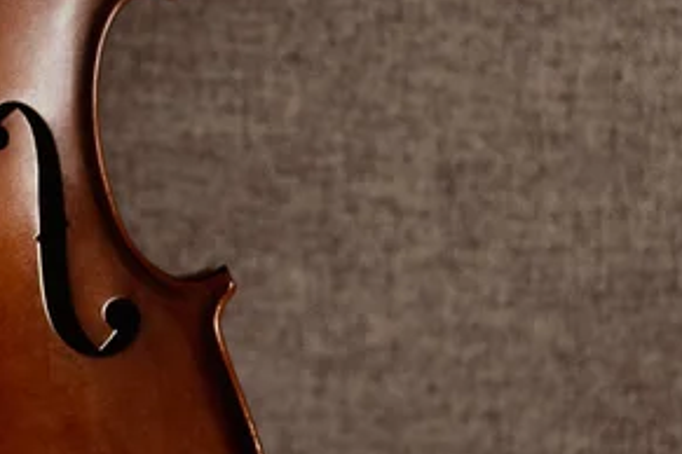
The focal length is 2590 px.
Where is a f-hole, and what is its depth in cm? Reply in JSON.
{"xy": [57, 242], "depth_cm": 68.6}
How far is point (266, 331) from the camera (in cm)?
78.8
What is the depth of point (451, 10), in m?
0.80
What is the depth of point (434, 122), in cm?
79.7
